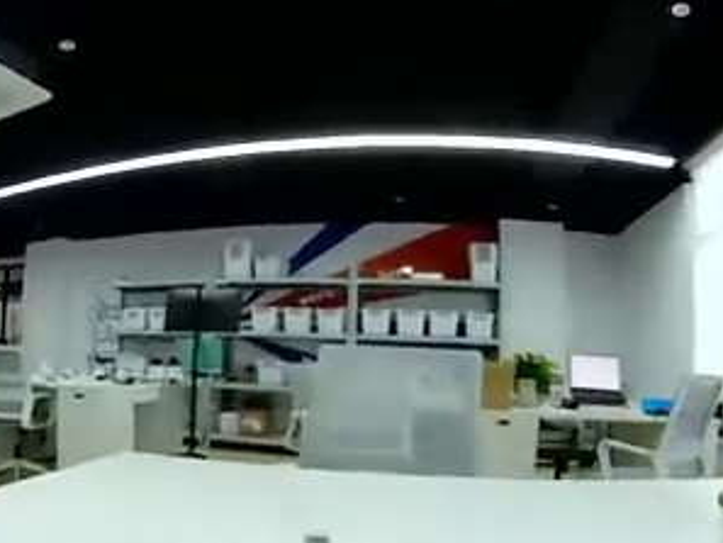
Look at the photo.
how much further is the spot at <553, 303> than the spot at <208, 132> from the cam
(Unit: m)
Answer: The spot at <553, 303> sits 1.08 m further back.
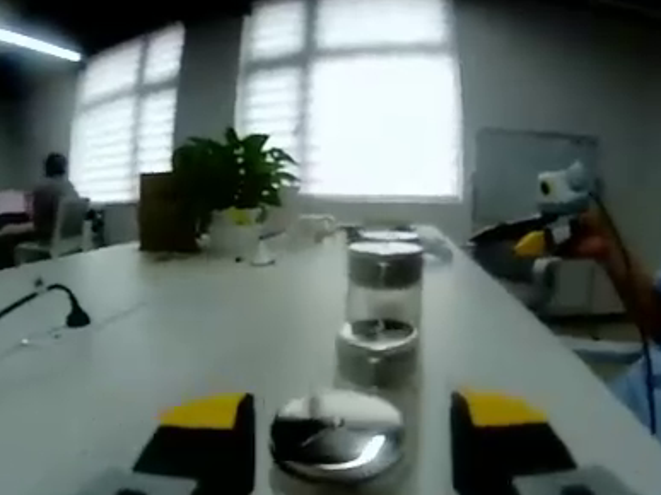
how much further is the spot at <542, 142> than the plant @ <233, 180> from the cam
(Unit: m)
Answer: The spot at <542, 142> sits 0.92 m further back.
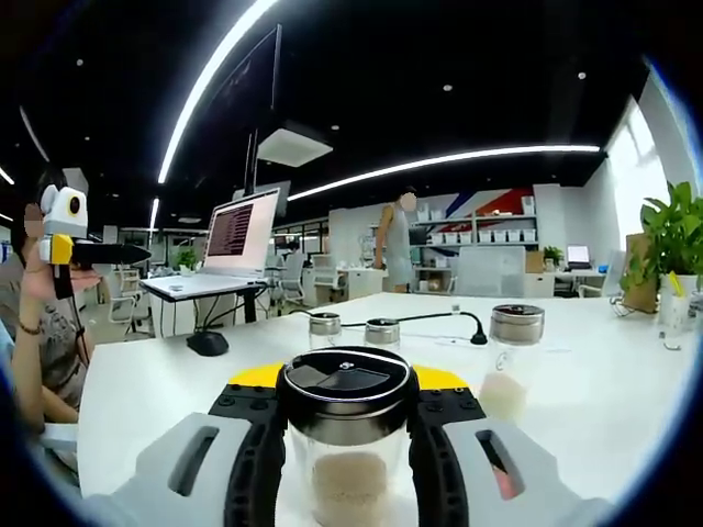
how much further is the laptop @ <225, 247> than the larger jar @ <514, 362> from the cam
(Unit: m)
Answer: The laptop @ <225, 247> sits 0.49 m further back.
